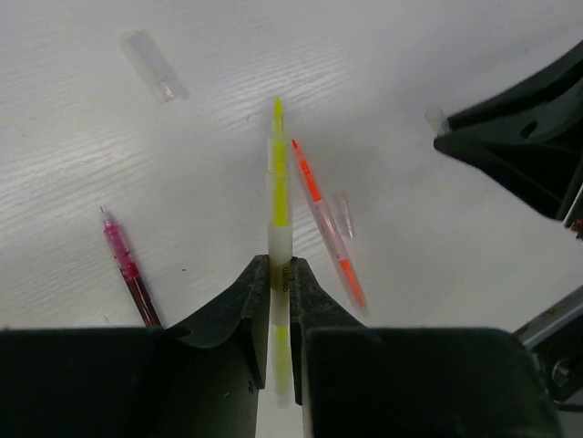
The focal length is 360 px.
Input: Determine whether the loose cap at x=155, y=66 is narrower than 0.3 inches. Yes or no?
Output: no
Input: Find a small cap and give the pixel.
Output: x=342, y=213
